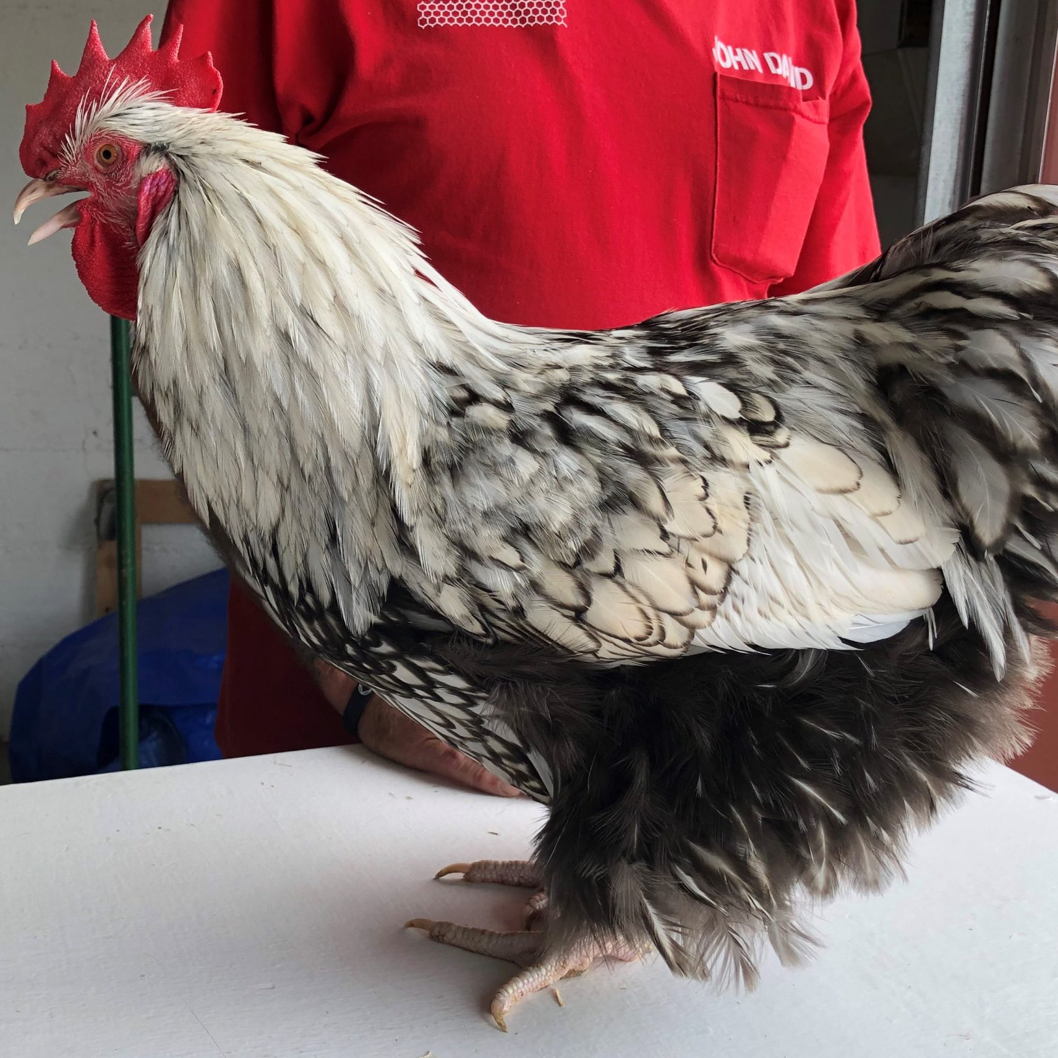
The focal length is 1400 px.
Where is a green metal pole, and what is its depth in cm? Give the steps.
Position in the image: (124, 536)
Opposite edges: (120, 319), (128, 764)
Size in the image = √((128 - 120)² + (764 - 319)²) = 445 px
Real size ≈ 42.3 cm
Distance from the camera = focal length · real size / size in the image = 1400 · 42.3 / 445 = 133.1 cm
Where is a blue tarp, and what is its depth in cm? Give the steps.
Position in the image: (90, 688)
Opposite edges: (9, 762), (224, 625)
Size in the image = √((224 - 9)² + (762 - 625)²) = 255 px
Real size ≈ 29.9 cm
Distance from the camera = focal length · real size / size in the image = 1400 · 29.9 / 255 = 164.2 cm
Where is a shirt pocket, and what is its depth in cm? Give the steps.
Position in the image: (765, 176)
Opposite edges: (757, 280), (773, 85)
Size in the image = √((773 - 757)² + (280 - 85)²) = 196 px
Real size ≈ 14.9 cm
Distance from the camera = focal length · real size / size in the image = 1400 · 14.9 / 196 = 106.4 cm
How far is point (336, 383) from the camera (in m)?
0.77
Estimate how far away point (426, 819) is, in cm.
97.8
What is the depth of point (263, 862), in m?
0.91
